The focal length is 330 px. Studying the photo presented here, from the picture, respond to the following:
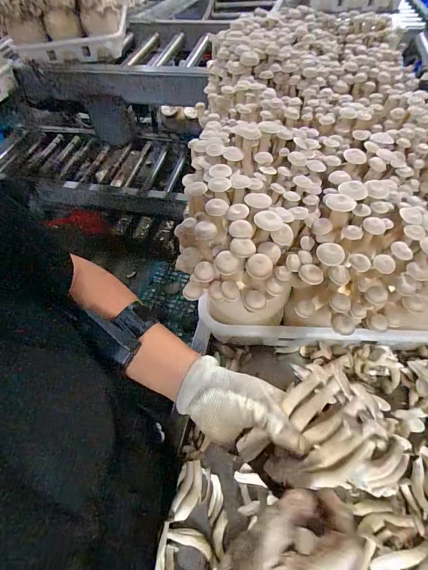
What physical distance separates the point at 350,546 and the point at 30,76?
1841 mm

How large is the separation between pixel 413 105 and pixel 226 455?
652 mm

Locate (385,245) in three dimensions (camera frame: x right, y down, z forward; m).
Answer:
(0.220, -0.051, 0.428)

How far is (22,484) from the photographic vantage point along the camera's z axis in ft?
1.272

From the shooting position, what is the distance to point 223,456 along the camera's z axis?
20.48 inches

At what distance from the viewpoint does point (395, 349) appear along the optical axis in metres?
0.613

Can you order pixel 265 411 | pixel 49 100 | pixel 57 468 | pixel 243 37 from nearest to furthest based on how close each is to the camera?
pixel 265 411, pixel 57 468, pixel 243 37, pixel 49 100

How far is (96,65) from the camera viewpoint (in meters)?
1.316

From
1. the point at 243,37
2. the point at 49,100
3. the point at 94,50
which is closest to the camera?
the point at 243,37

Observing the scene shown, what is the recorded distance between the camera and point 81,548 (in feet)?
1.236

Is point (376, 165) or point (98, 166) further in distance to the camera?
point (98, 166)

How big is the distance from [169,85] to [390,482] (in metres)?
1.385

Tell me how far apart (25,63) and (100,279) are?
1522 mm

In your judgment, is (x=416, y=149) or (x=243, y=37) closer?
(x=416, y=149)

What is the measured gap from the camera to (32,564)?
348mm

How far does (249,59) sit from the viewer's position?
0.664 m

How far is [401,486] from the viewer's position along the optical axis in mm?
483

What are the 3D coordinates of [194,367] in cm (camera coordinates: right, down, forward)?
(-2.1, 8.7, 35.8)

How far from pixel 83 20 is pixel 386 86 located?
4.314 feet

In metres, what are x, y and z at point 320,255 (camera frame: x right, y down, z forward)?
(0.120, -0.035, 0.378)

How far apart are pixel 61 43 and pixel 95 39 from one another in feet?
0.477

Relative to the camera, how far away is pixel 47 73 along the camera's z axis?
138.5 cm

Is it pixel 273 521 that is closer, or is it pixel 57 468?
pixel 273 521
